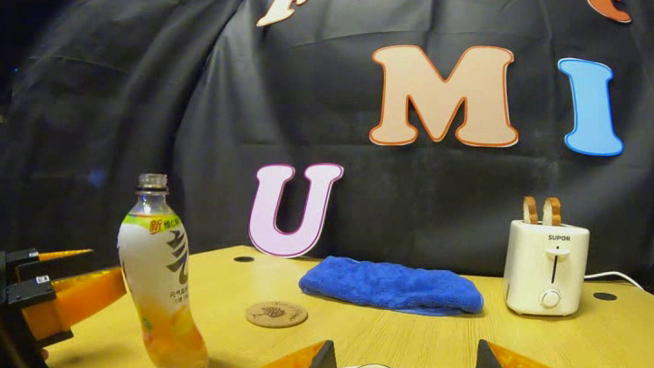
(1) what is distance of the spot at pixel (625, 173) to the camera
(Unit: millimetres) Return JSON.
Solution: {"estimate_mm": 416}
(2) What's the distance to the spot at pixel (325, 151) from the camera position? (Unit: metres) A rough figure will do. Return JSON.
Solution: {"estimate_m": 0.90}
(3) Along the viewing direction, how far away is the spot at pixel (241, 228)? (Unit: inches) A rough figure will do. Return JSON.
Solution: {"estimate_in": 42}
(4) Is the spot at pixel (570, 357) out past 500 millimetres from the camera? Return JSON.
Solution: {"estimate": false}
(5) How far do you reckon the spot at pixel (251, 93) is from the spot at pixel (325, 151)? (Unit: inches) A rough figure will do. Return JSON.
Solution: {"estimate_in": 19}
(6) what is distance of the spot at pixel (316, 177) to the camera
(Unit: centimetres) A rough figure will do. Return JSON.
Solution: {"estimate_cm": 91}
